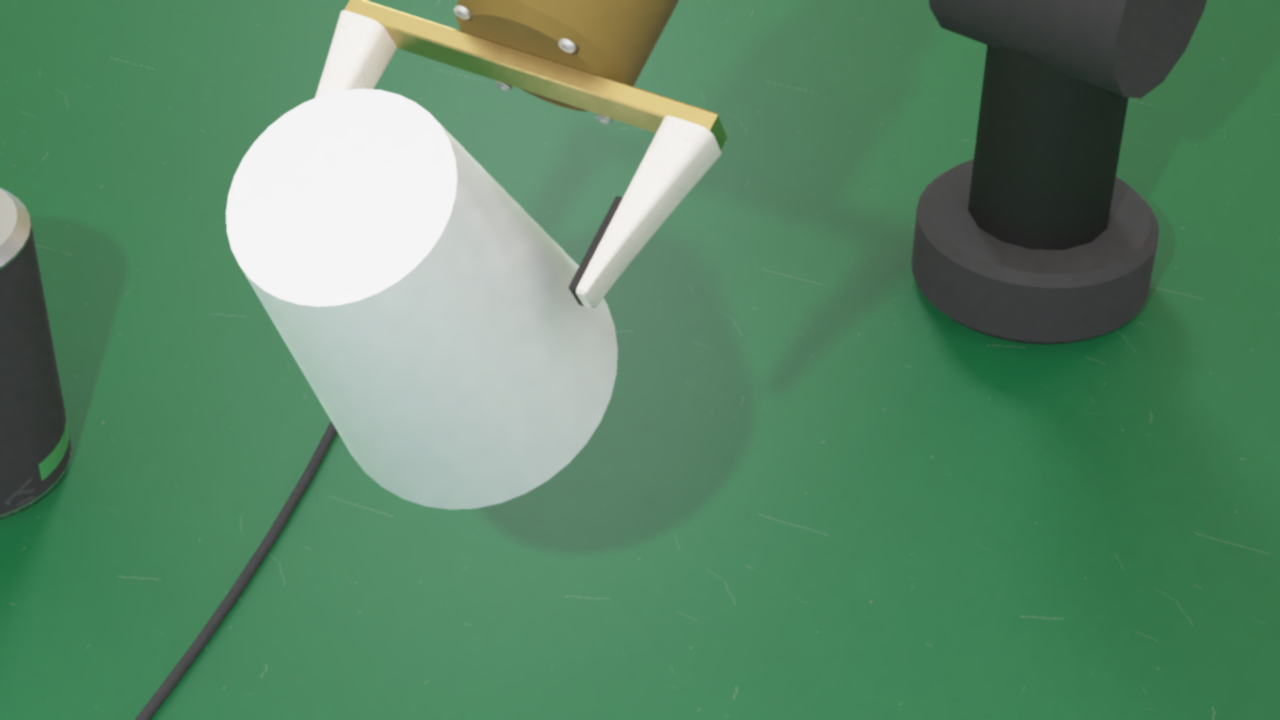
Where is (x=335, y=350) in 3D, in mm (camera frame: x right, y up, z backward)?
(-78, 2, -575)

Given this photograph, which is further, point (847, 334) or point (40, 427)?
point (847, 334)

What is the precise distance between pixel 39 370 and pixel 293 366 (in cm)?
12.2

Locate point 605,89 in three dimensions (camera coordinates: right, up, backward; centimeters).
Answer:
(-1.0, 7.5, -62.0)

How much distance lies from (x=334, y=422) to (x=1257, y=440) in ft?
1.317

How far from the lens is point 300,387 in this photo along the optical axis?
0.890m

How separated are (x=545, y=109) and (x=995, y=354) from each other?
0.269 metres

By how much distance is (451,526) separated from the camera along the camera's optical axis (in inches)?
32.47

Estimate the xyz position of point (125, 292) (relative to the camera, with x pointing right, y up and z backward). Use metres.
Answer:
(-0.215, 0.028, -0.941)

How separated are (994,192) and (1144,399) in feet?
0.336

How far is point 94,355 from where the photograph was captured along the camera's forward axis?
90.5 centimetres

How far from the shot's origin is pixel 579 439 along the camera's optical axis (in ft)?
2.112

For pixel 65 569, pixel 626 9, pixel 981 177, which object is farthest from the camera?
pixel 981 177

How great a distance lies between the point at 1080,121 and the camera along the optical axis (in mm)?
875

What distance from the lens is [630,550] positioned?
0.815 meters

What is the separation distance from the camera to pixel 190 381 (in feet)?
2.928

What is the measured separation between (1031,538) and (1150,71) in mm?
187

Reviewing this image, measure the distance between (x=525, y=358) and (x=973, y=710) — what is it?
9.32 inches

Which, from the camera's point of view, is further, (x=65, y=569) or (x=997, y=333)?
(x=997, y=333)

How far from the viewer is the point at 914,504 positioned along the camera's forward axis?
2.748 feet

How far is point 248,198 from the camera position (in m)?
0.573

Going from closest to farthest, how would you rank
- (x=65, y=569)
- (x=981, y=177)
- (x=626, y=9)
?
(x=626, y=9)
(x=65, y=569)
(x=981, y=177)

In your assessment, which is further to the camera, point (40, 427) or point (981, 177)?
point (981, 177)
